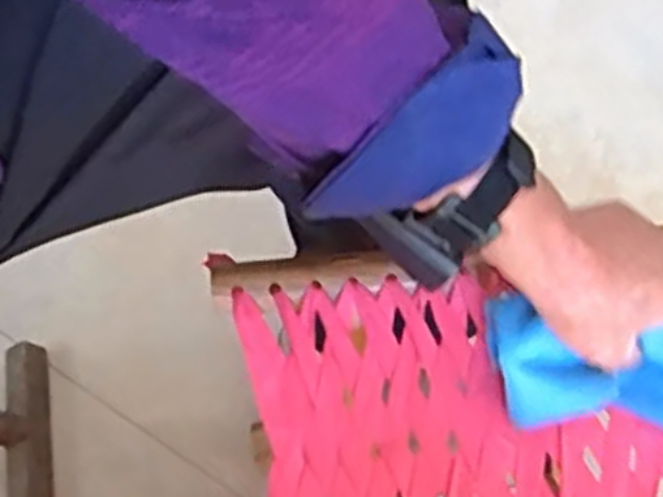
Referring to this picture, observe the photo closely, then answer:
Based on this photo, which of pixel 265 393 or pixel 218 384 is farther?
pixel 218 384

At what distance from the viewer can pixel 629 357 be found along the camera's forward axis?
1.840 feet

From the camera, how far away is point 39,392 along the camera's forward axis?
0.897 meters

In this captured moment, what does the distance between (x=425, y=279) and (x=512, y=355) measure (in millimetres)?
72

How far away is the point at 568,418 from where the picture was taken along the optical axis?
0.577 m

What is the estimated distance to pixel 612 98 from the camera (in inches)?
44.44

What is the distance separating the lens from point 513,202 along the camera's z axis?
18.80 inches

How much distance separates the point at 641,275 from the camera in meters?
0.514

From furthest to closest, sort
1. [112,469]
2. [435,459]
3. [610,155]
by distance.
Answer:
[610,155] → [112,469] → [435,459]

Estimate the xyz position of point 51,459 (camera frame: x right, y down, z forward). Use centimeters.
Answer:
(-24.3, 18.6, 85.7)

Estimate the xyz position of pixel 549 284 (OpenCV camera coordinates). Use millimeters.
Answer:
(115, 19, 503)

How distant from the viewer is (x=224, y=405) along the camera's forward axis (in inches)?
34.80

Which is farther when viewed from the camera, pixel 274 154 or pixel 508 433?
pixel 508 433

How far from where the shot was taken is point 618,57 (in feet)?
3.766

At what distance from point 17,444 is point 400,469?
1.383ft

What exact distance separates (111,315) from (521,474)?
1.642 feet

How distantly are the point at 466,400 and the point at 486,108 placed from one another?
210 millimetres

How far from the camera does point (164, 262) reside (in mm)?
938

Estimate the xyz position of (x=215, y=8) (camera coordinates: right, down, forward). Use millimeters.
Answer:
(-43, -91, 381)

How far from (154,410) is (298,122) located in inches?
21.04

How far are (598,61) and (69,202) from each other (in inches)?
30.84

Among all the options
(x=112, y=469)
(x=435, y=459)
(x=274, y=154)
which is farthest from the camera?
(x=112, y=469)

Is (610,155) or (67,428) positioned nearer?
(67,428)
